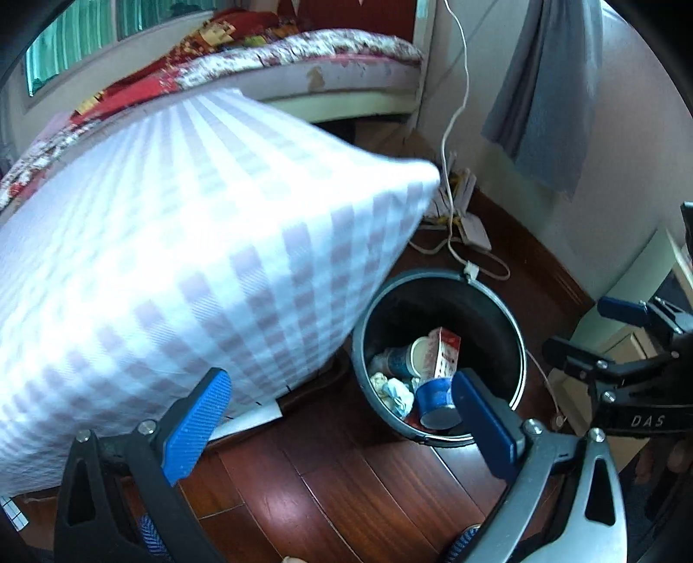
depth at the spot at (365, 257)	19 cm
depth to the black trash bin at (516, 342)	30 cm
distance from camera to the spot at (539, 163)	43 cm
the paper cup at (407, 357) distance to camera	41 cm
the blue cup at (435, 401) distance to camera	34 cm
the blue cup at (435, 401)–the paper cup at (407, 357) distance	9 cm
direct distance the black trash bin at (516, 342)–the spot at (353, 156)	32 cm
